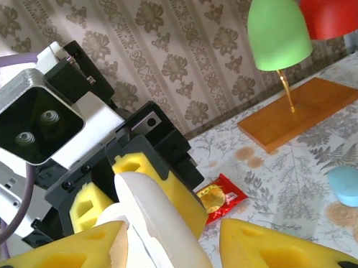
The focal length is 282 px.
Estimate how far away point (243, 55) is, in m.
0.719
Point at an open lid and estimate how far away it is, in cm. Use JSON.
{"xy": [161, 227], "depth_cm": 9.4}
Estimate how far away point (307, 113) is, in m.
0.546
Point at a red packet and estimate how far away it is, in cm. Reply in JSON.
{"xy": [222, 196], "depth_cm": 46.7}
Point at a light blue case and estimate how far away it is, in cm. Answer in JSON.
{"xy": [349, 185], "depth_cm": 36.5}
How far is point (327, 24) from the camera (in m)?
0.405
